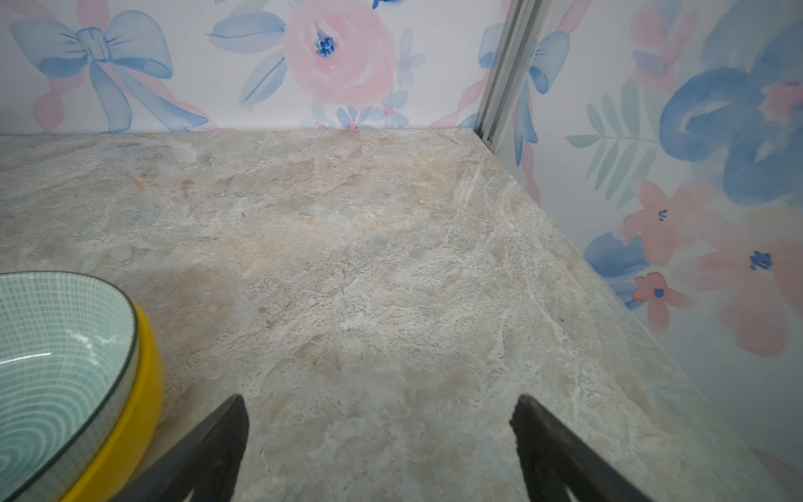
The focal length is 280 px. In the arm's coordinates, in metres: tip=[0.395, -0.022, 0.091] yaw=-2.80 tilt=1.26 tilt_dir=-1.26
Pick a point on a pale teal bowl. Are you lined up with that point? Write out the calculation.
Pale teal bowl: pixel (57, 347)
Where the gripper would land if it went straight down: (373, 466)
Gap right in the picture ≈ -0.163 m
Gap up in the picture ≈ 0.036 m
Picture right, in the arm's axes = (cos(yaw), sin(yaw)) = (cos(-2.80), sin(-2.80)) = (-0.942, -0.335)
Picture up, in the arm's axes = (-sin(yaw), cos(yaw)) = (0.335, -0.942)
Move = gap right × picture right + gap up × picture up = -0.163 × (-0.942, -0.335) + 0.036 × (0.335, -0.942) = (0.166, 0.021) m
Target = tip + move = (0.395, -0.022) + (0.166, 0.021) = (0.561, -0.001) m
Length of the move = √(0.166² + 0.021²) = 0.167 m
Lined up (within 0.02 m)? 0.167 ≥ 0.02, so no
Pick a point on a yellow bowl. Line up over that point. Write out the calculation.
Yellow bowl: pixel (139, 391)
Where the gripper would land if it went straight down: (373, 466)
Gap right in the picture ≈ -0.097 m
Gap up in the picture ≈ 0.010 m
Picture right, in the arm's axes = (cos(yaw), sin(yaw)) = (cos(-2.80), sin(-2.80)) = (-0.942, -0.335)
Picture up, in the arm's axes = (-sin(yaw), cos(yaw)) = (0.335, -0.942)
Move = gap right × picture right + gap up × picture up = -0.097 × (-0.942, -0.335) + 0.010 × (0.335, -0.942) = (0.095, 0.023) m
Target = tip + move = (0.395, -0.022) + (0.095, 0.023) = (0.490, 0.001) m
Length of the move = √(0.095² + 0.023²) = 0.098 m
Lined up before moving (within 0.02 m)? 0.098 ≥ 0.02, so no
